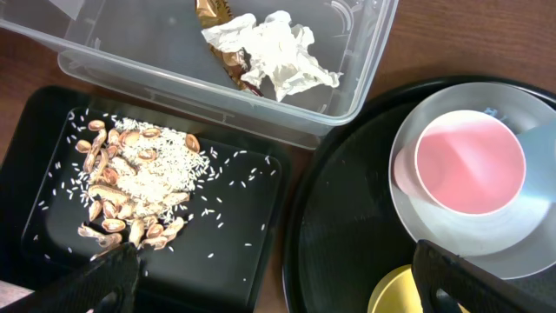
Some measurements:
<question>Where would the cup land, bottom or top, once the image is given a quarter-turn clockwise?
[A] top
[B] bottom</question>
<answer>B</answer>
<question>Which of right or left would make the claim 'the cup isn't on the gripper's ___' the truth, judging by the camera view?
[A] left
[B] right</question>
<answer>A</answer>
